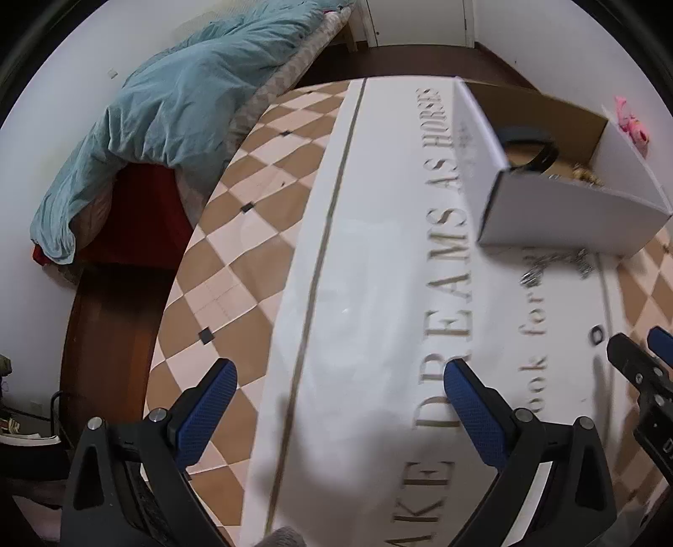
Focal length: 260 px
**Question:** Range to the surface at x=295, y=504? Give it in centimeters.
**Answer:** Estimated at 11.7 cm.

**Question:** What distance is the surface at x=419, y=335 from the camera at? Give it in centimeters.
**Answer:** The depth is 14.6 cm.

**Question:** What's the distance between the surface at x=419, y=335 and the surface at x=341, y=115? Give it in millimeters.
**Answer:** About 261 mm apart.

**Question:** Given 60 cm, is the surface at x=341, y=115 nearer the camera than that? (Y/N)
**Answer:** Y

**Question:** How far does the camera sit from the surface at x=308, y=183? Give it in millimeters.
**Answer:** It's 218 mm away.

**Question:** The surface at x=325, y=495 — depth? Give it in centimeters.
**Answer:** About 11.8 cm.

